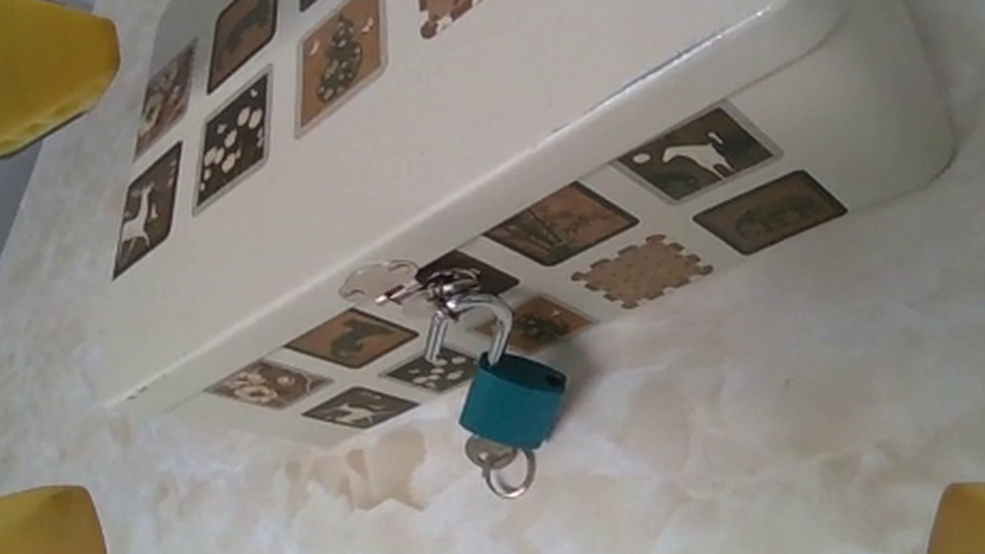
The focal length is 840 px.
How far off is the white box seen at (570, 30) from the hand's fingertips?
4 inches.
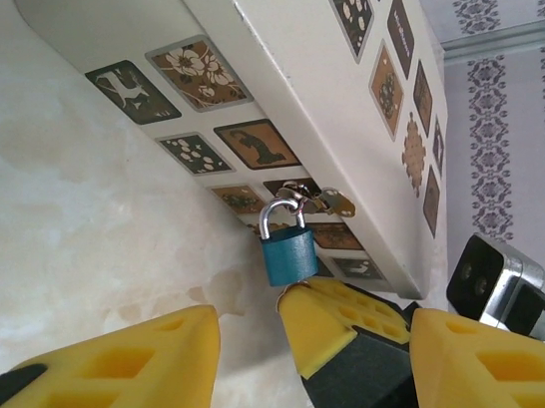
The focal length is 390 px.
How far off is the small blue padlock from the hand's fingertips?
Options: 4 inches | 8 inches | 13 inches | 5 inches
4 inches
